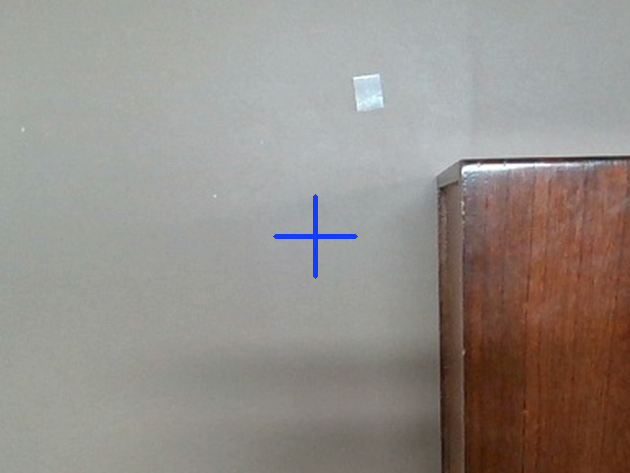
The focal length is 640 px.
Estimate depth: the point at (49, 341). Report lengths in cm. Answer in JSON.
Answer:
{"value_cm": 61.1}
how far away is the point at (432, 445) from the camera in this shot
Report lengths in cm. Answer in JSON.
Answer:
{"value_cm": 57.6}
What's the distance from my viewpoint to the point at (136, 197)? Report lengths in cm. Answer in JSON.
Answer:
{"value_cm": 59.4}
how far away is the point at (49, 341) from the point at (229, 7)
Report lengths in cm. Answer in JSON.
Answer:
{"value_cm": 34.5}
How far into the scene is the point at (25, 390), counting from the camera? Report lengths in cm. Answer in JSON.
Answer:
{"value_cm": 61.6}
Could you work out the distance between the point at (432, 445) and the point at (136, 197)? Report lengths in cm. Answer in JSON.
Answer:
{"value_cm": 35.6}
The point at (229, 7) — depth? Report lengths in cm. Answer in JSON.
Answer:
{"value_cm": 57.5}
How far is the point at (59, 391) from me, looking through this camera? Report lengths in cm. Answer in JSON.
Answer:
{"value_cm": 61.3}
